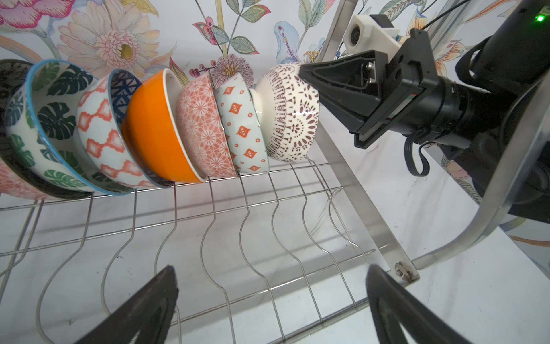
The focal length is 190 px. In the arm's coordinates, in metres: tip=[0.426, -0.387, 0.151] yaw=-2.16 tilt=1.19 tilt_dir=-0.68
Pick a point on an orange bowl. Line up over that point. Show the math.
Orange bowl: pixel (155, 131)
Where the gripper would land: (241, 314)
Offset right in the picture ≈ -0.095 m
Offset up in the picture ≈ 0.107 m
Picture right, in the arm's axes = (cos(yaw), sin(yaw)) = (cos(-2.16), sin(-2.16)) = (-0.556, -0.831)
Picture up, in the arm's axes = (-sin(yaw), cos(yaw)) = (0.831, -0.556)
Move = offset right · picture right + offset up · picture up = -0.095 · (-0.556, -0.831) + 0.107 · (0.831, -0.556) = (0.142, 0.019) m
Target = tip + move = (0.426, -0.387) + (0.142, 0.019) = (0.568, -0.368) m
Distance to move = √(0.142² + 0.019²) = 0.143 m
Already lined up (within 0.02 m)? 0.143 ≥ 0.02, so no
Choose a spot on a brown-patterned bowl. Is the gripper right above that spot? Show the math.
Brown-patterned bowl: pixel (290, 113)
Where the gripper would land: (241, 314)
Offset right in the picture ≈ 0.021 m
Offset up in the picture ≈ 0.137 m
Picture right, in the arm's axes = (cos(yaw), sin(yaw)) = (cos(-2.16), sin(-2.16)) = (-0.556, -0.831)
Picture up, in the arm's axes = (-sin(yaw), cos(yaw)) = (0.831, -0.556)
Move = offset right · picture right + offset up · picture up = 0.021 · (-0.556, -0.831) + 0.137 · (0.831, -0.556) = (0.102, -0.094) m
Target = tip + move = (0.426, -0.387) + (0.102, -0.094) = (0.528, -0.481) m
Distance to move = √(0.102² + (-0.094)²) = 0.139 m
Lined up (within 0.02 m)? 0.139 ≥ 0.02, so no
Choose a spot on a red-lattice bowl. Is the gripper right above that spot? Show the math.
Red-lattice bowl: pixel (98, 134)
Where the gripper would land: (241, 314)
Offset right in the picture ≈ -0.132 m
Offset up in the picture ≈ 0.095 m
Picture right, in the arm's axes = (cos(yaw), sin(yaw)) = (cos(-2.16), sin(-2.16)) = (-0.556, -0.831)
Picture up, in the arm's axes = (-sin(yaw), cos(yaw)) = (0.831, -0.556)
Move = offset right · picture right + offset up · picture up = -0.132 · (-0.556, -0.831) + 0.095 · (0.831, -0.556) = (0.152, 0.057) m
Target = tip + move = (0.426, -0.387) + (0.152, 0.057) = (0.578, -0.330) m
Distance to move = √(0.152² + 0.057²) = 0.162 m
Lined up (within 0.02 m)? 0.162 ≥ 0.02, so no
